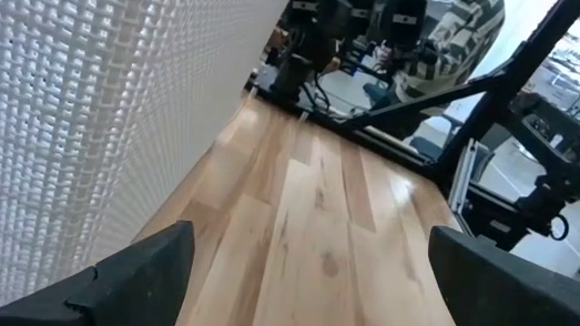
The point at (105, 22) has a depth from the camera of 106 mm.
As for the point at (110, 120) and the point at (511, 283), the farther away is the point at (110, 120).
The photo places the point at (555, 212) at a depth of 759 mm.
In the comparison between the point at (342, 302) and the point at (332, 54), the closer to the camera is the point at (342, 302).
